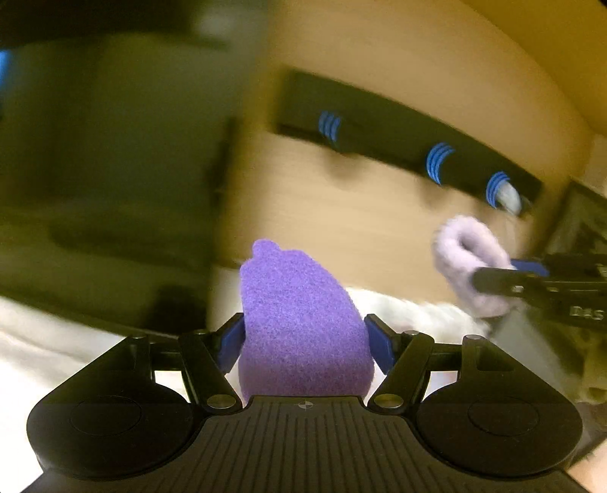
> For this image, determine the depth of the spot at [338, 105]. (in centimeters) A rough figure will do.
That's 30 centimeters.
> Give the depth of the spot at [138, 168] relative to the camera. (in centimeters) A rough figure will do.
Around 28 centimeters.
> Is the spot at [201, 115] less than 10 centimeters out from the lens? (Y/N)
N.
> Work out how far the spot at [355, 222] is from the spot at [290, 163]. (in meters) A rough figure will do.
Roughly 0.12 meters.
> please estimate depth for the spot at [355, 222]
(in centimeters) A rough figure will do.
The depth is 38 centimeters.
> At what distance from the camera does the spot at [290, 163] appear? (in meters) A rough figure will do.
That's 0.32 meters.
